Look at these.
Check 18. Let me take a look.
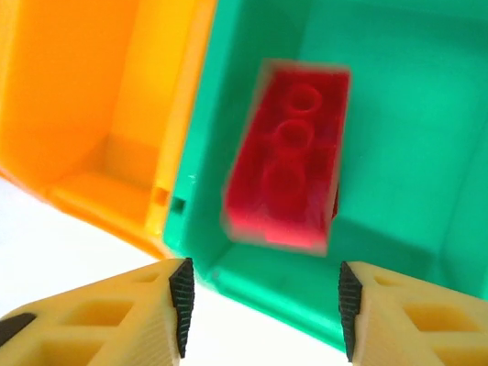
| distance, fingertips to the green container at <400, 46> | 14 centimeters |
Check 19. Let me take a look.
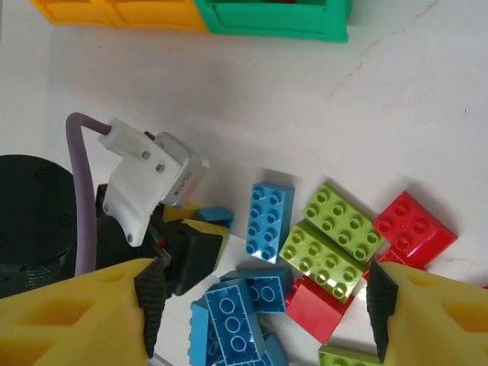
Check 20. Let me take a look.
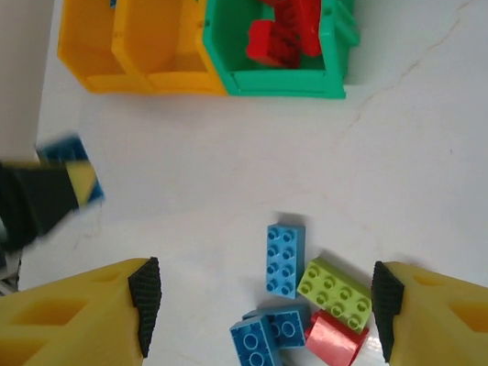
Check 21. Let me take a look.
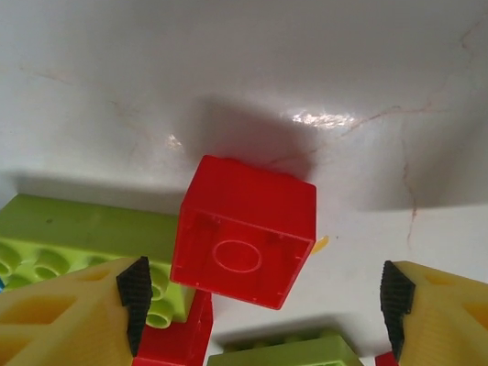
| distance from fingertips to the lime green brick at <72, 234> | 6 centimeters |
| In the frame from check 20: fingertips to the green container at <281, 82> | 25 centimeters |
